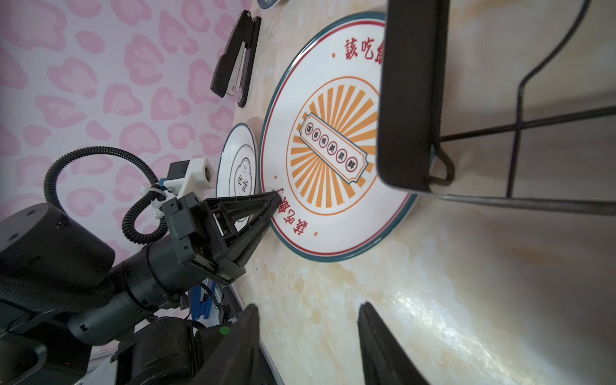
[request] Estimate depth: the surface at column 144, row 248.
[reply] approximately 20.6 cm
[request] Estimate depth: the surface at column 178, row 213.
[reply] approximately 19.4 cm
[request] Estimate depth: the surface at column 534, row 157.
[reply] approximately 10.5 cm
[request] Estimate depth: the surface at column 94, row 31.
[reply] approximately 39.3 cm
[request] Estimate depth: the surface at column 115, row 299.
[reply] approximately 18.6 cm
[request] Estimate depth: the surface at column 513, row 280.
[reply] approximately 10.9 cm
